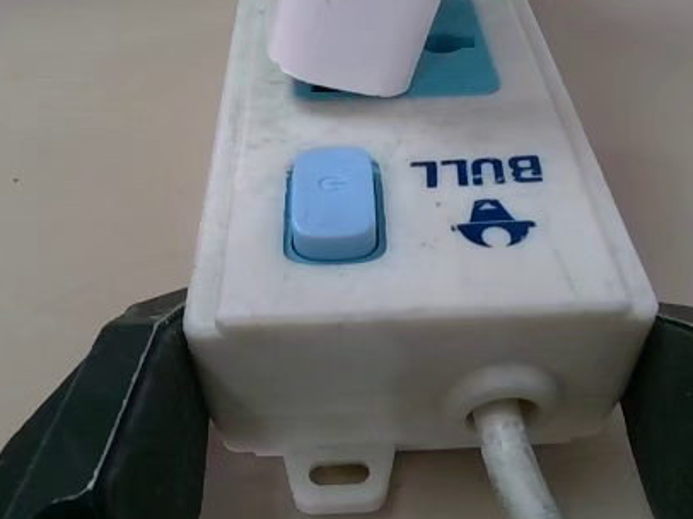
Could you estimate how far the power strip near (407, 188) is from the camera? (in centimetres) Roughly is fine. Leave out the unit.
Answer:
9
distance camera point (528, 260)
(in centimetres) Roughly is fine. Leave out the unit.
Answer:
8
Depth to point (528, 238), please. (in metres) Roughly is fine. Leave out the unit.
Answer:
0.08
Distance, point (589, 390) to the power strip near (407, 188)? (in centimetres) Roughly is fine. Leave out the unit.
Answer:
4
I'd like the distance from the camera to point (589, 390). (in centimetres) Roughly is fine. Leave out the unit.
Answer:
9
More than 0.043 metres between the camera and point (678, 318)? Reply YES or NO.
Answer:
YES
